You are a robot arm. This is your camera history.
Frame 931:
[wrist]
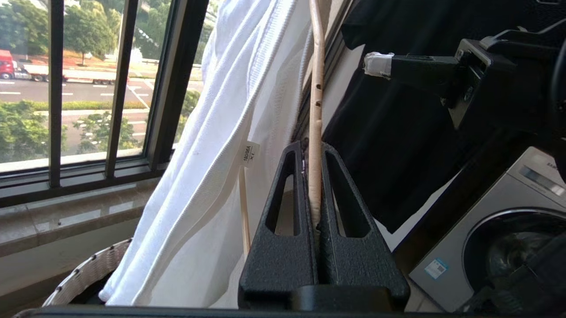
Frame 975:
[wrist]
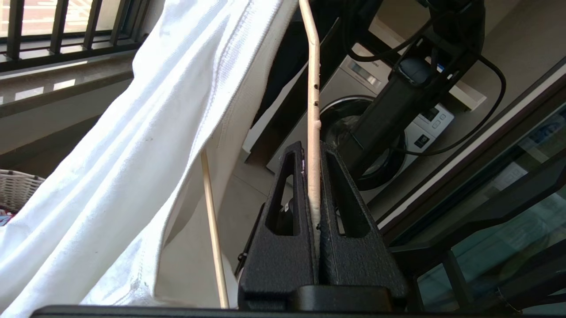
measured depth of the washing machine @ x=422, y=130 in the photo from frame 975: 131 centimetres
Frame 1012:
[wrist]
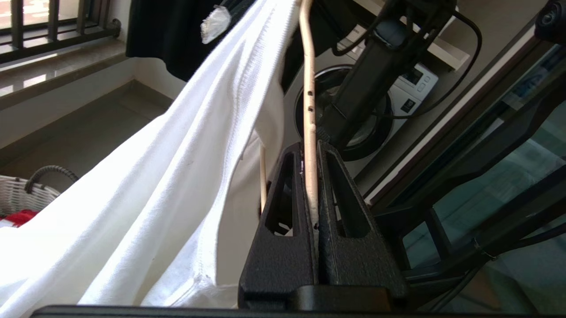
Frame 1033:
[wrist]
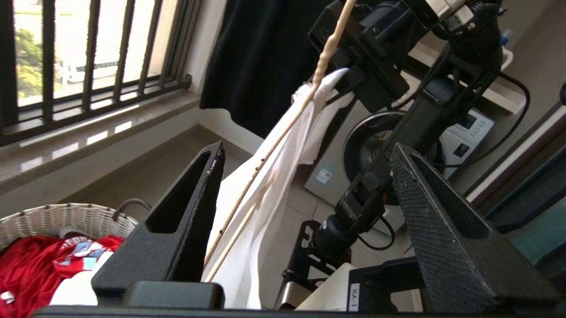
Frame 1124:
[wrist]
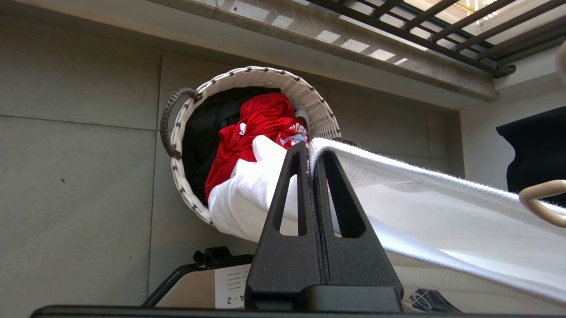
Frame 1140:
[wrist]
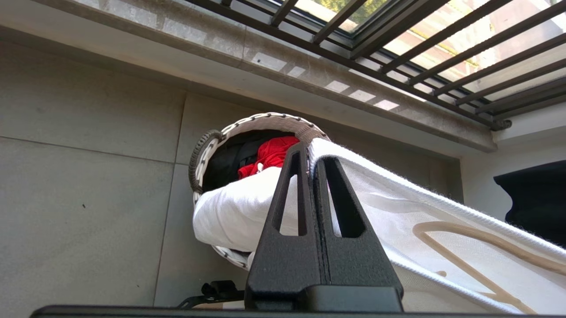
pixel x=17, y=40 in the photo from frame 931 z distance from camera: 57 centimetres
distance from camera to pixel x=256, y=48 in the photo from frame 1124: 83 centimetres
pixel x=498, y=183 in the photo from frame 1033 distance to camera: 131 centimetres
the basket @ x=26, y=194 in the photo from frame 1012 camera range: 59 centimetres
